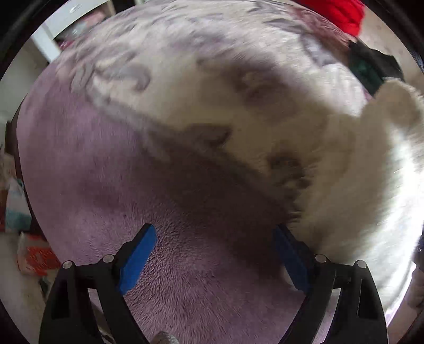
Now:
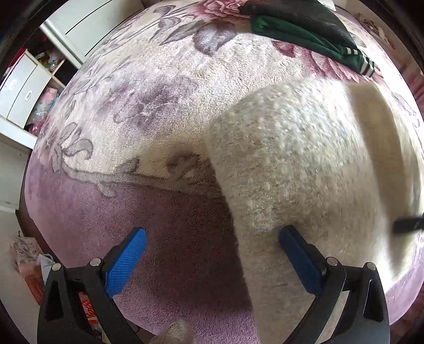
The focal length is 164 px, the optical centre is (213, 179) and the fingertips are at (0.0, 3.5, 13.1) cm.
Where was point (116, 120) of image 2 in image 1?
[201, 66]
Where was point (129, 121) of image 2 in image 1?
[223, 77]
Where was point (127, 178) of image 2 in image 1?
[202, 149]
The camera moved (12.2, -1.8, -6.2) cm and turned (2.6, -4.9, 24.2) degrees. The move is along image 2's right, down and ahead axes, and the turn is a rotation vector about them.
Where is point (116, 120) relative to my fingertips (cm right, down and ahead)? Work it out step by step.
Match in image 1: (201, 66)
Lens distortion: too large to triangulate
Depth ≈ 25.9 cm
Right of the camera ≈ -18.5 cm
Down from the camera ≈ -11.3 cm
From the fingertips = (right, down, depth) - fingertips = (-18.5, -11.3, 25.9) - (0.0, 3.5, 13.1) = (-18.5, -14.8, 12.8) cm
Between the fingers? no
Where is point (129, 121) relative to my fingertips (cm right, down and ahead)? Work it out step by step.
Match in image 1: (223, 77)
Lens distortion: too large to triangulate
Depth ≈ 25.1 cm
Right of the camera ≈ -14.9 cm
Down from the camera ≈ -10.3 cm
From the fingertips = (right, down, depth) - fingertips = (-14.9, -10.3, 25.1) - (0.0, 3.5, 13.1) = (-14.9, -13.8, 12.0) cm
Between the fingers? no
